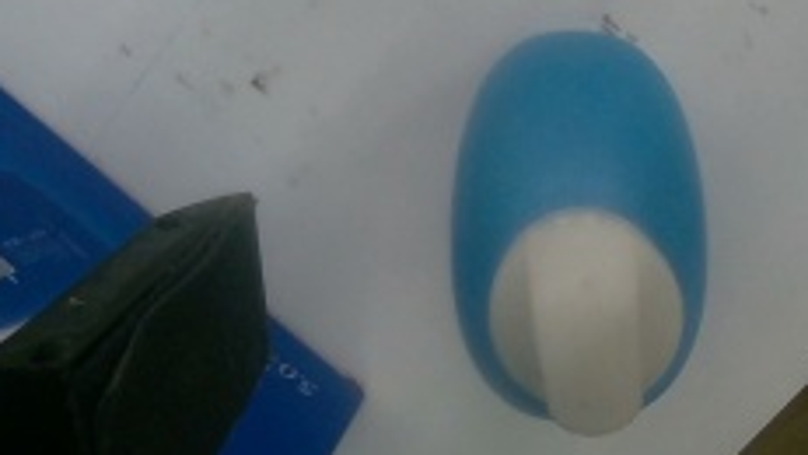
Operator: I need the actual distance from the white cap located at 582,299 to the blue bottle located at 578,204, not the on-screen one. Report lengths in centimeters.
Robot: 2.3 centimeters.
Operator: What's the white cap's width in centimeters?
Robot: 3.3 centimeters.
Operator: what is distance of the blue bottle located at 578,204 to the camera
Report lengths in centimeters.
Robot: 13.9 centimeters.
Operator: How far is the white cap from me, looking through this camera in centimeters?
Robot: 12.2 centimeters.
